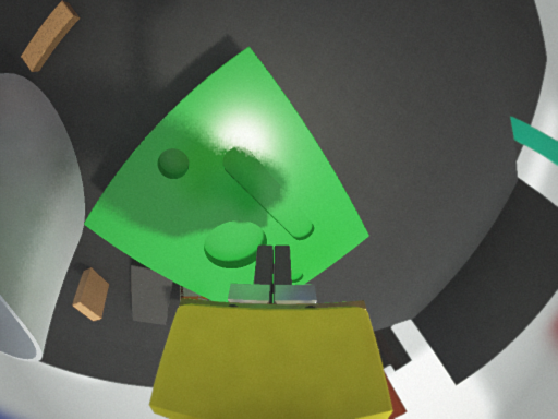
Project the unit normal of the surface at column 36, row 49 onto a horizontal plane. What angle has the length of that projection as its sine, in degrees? ~1 deg
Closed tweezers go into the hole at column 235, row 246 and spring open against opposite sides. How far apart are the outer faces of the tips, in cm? ~5.0 centimeters
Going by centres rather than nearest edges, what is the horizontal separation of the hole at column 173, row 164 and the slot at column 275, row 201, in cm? ~7.4 centimeters
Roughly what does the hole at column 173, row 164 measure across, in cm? ~2.0 centimeters
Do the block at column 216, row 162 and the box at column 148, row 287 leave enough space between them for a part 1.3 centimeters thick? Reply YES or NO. YES
